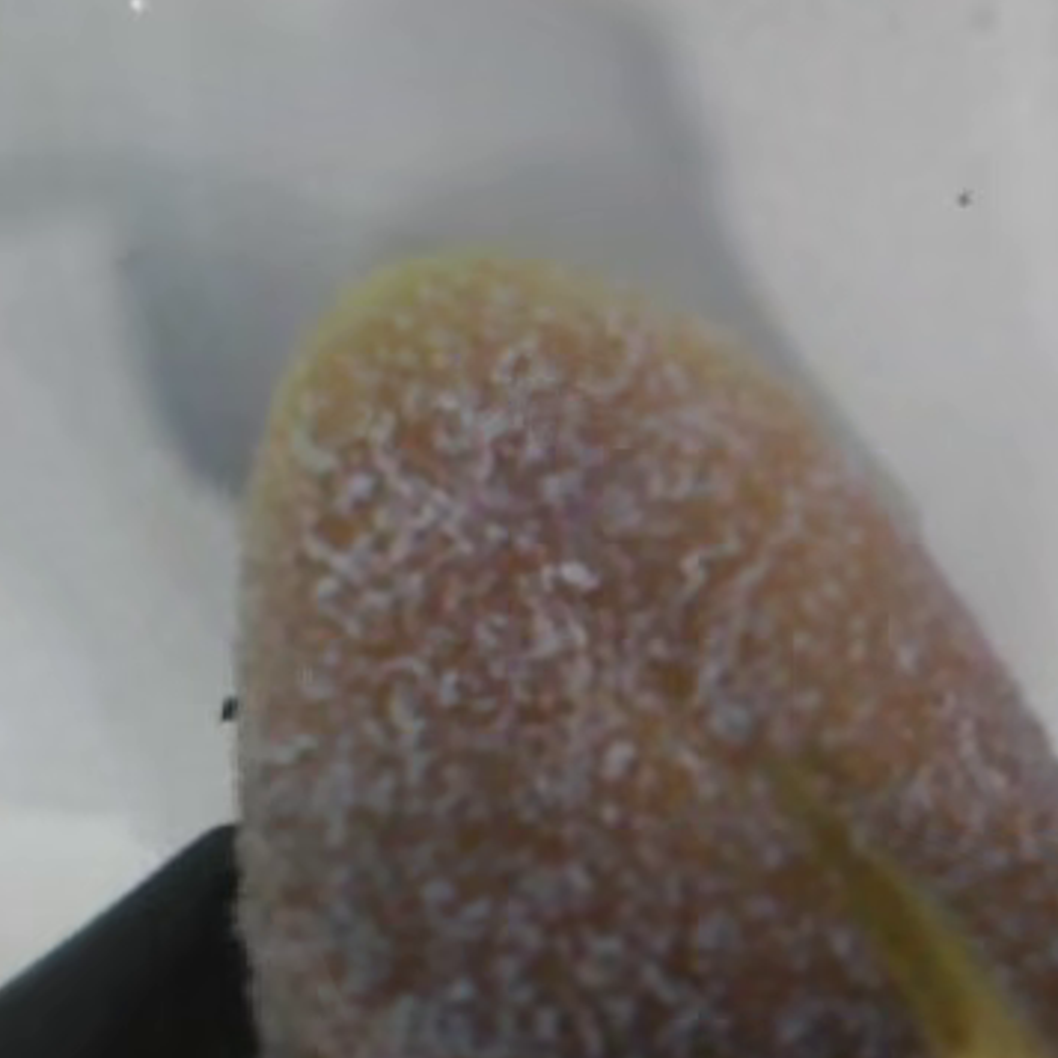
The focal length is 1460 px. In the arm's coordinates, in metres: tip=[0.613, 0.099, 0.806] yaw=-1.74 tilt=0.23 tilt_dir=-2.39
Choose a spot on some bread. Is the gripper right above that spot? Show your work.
Bread: pixel (702, 961)
Going straight down, the gripper lands at: (675, 735)
Error right in the image ≈ -0.007 m
Error up in the image ≈ 0.025 m, ignoring height (the point only appears below the landing spot because of the viewpoint)
Image right, in the arm's axes = (cos(yaw), sin(yaw)) = (cos(-1.74), sin(-1.74)) = (-0.168, -0.986)
Image up, in the arm's axes = (-sin(yaw), cos(yaw)) = (0.986, -0.168)
Move = error right * image right + error up * image up = -0.007 * (-0.168, -0.986) + 0.025 * (0.986, -0.168) = (0.026, 0.003) m
Target = tip + move = (0.613, 0.099) + (0.026, 0.003) = (0.639, 0.102) m
Distance to move = sqrt(0.026^2 + 0.003^2) = 0.026 m
Lined up (within 0.02 m)? 0.026 >= 0.02, so no
